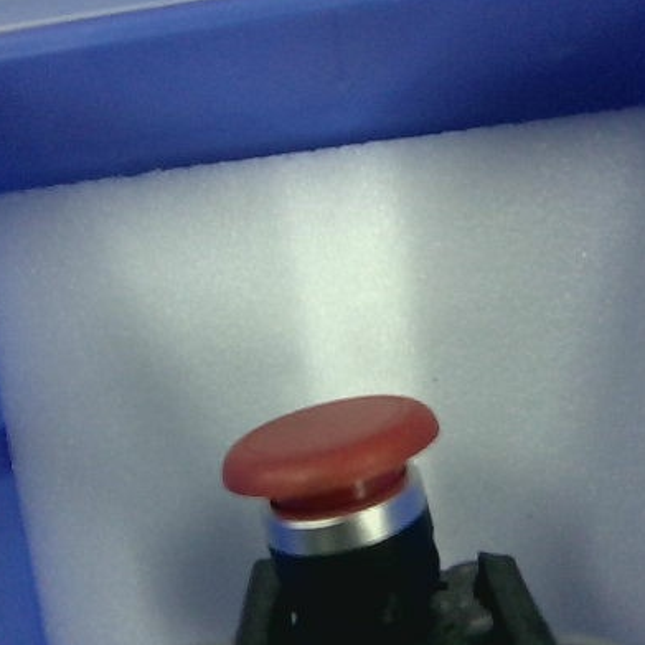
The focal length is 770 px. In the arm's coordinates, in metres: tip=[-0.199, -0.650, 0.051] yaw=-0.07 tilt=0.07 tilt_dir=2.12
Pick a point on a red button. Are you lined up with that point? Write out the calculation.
Red button: at (330, 459)
Where the gripper would land: (381, 604)
Offset right in the picture ≈ -0.009 m
Offset up in the picture ≈ 0.036 m
Picture right, in the arm's axes = (cos(yaw), sin(yaw)) = (cos(-0.07), sin(-0.07)) = (0.998, -0.070)
Picture up, in the arm's axes = (-sin(yaw), cos(yaw)) = (0.070, 0.998)
Move = offset right × picture right + offset up × picture up = -0.009 × (0.998, -0.070) + 0.036 × (0.070, 0.998) = (-0.006, 0.037) m
Goal = tip + move = (-0.199, -0.650) + (-0.006, 0.037) = (-0.205, -0.613) m
Distance to move = √((-0.006)² + 0.037²) = 0.037 m
Lined up (within 0.02 m)? 0.037 ≥ 0.02, so no
